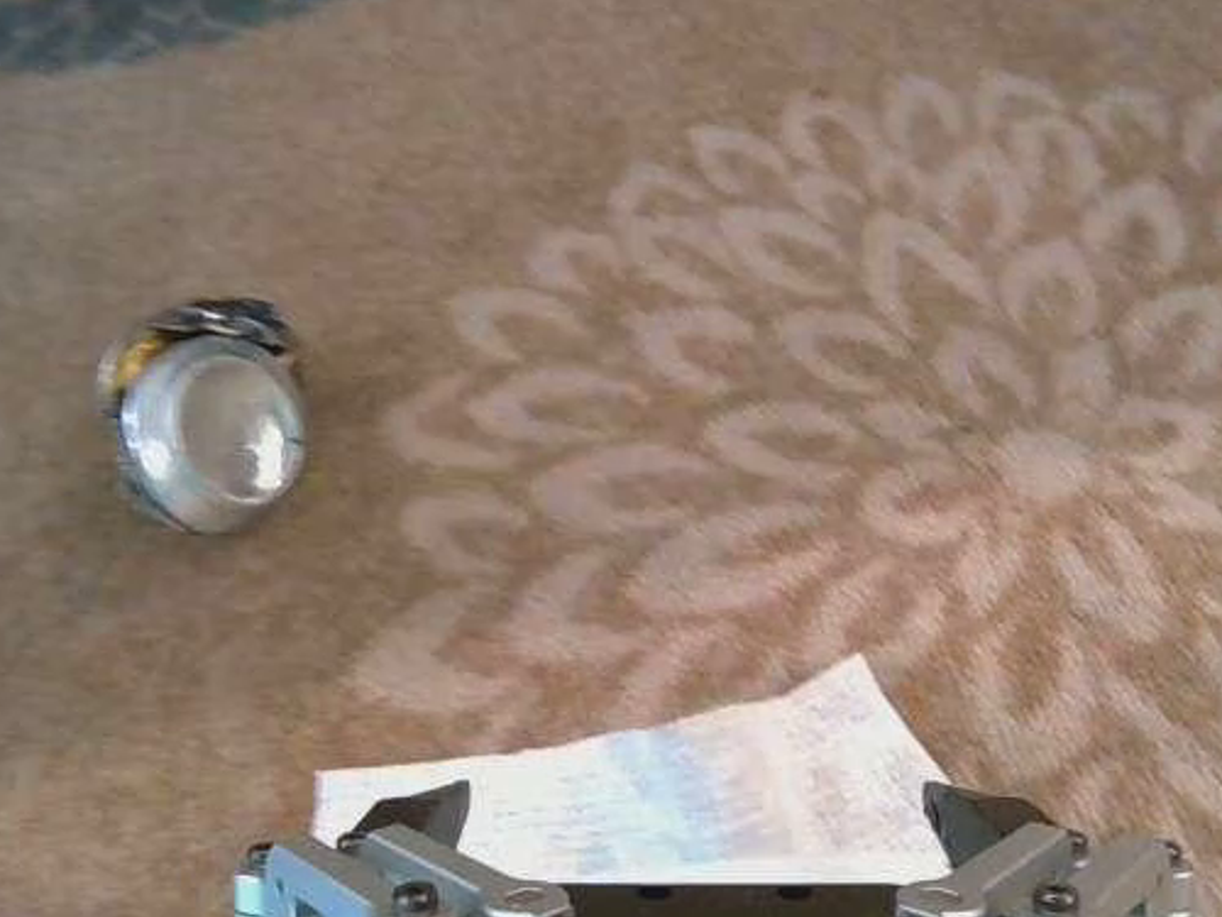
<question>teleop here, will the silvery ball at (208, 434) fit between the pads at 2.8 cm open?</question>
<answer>Nope.</answer>
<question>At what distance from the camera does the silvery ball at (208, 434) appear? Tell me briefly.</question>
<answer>From the lens, the silvery ball at (208, 434) is about 30.4 cm away.</answer>
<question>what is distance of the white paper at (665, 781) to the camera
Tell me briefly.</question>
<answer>In this image, the depth of the white paper at (665, 781) is roughly 27.3 cm.</answer>
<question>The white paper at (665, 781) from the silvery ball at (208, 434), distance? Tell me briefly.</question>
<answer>From the white paper at (665, 781) to the silvery ball at (208, 434) it is 18.1 cm.</answer>
